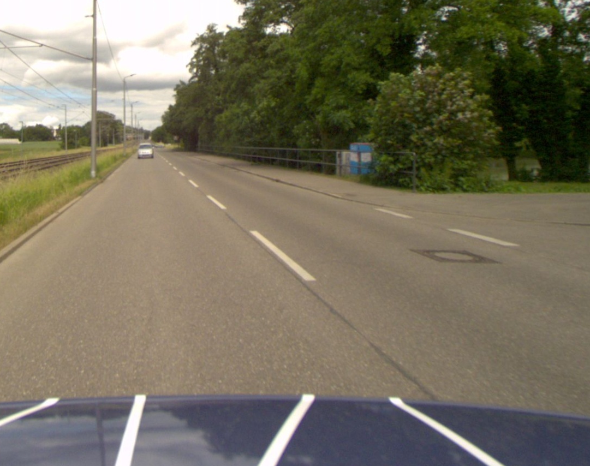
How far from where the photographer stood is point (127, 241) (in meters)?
8.10

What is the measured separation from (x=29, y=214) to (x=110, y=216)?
70.5 inches

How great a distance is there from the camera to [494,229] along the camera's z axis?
11545 mm

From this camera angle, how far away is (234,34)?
32610 millimetres

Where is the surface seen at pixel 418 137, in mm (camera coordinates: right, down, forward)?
(4052, -3418, 19267)

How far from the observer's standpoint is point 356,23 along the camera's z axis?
75.5ft

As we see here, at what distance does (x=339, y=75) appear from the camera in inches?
984

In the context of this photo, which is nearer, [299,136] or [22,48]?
[22,48]

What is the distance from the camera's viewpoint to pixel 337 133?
24866 millimetres

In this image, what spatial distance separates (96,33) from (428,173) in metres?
13.9

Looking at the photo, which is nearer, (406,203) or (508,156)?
(406,203)

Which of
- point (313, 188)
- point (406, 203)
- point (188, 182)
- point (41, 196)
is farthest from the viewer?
point (188, 182)

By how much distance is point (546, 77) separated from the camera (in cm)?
2894

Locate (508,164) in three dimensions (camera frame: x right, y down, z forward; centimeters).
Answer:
(1101, -405, 3198)

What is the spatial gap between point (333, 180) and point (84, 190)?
32.8 feet

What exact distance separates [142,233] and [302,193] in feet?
29.7

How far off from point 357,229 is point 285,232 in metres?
1.57

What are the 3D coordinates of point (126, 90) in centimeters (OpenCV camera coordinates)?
(-1779, -1499, 4977)

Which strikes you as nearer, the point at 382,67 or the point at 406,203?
the point at 406,203

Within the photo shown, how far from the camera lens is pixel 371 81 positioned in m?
21.9

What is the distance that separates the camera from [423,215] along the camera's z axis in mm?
13198

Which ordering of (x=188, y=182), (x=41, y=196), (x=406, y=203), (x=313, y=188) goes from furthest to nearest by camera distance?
(x=188, y=182) → (x=313, y=188) → (x=406, y=203) → (x=41, y=196)

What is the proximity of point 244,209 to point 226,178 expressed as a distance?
1099 cm
